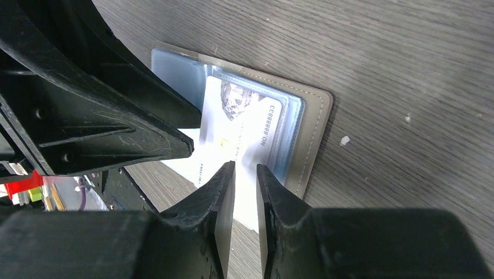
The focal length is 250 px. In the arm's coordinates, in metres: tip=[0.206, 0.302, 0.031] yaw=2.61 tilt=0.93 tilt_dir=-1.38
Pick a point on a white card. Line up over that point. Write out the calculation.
White card: at (240, 113)
Going straight down, the gripper lands at: (252, 165)
Gap right in the image ≈ -0.008 m
Gap up in the image ≈ 0.031 m
Image right, in the arm's axes = (cos(yaw), sin(yaw)) = (cos(2.61), sin(2.61)) = (-0.862, 0.507)
Image up, in the arm's axes = (-sin(yaw), cos(yaw)) = (-0.507, -0.862)
Move = gap right × image right + gap up × image up = -0.008 × (-0.862, 0.507) + 0.031 × (-0.507, -0.862) = (-0.009, -0.031) m
New position = tip + move = (0.206, 0.302) + (-0.009, -0.031) = (0.197, 0.271) m
Length of the move = √((-0.009)² + (-0.031)²) = 0.032 m
Already lined up (within 0.02 m)? 0.032 ≥ 0.02, so no
